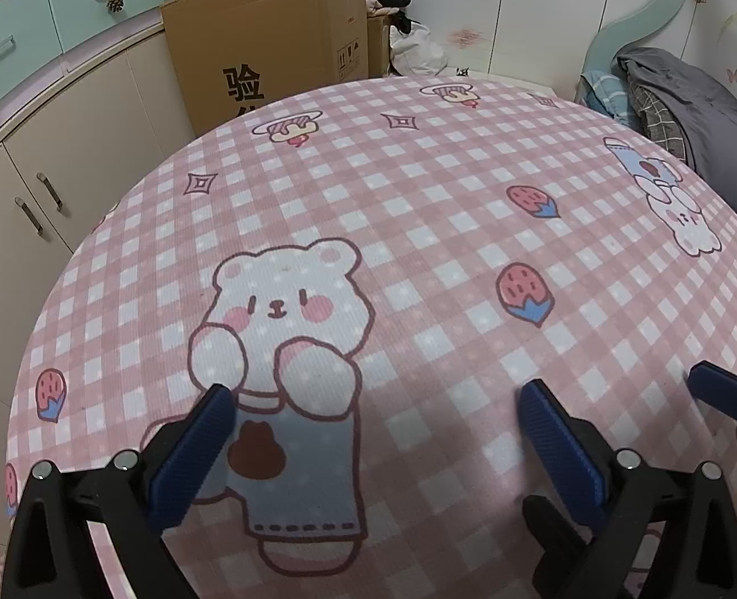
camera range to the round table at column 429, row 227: 15.7 centimeters
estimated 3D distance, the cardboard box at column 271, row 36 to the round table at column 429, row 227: 69.9 centimeters
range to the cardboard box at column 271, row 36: 55.7 centimeters
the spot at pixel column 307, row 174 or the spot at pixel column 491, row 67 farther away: the spot at pixel column 491, row 67
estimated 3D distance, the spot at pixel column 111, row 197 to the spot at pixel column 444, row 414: 86.3 centimeters
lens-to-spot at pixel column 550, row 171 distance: 18.5 centimeters
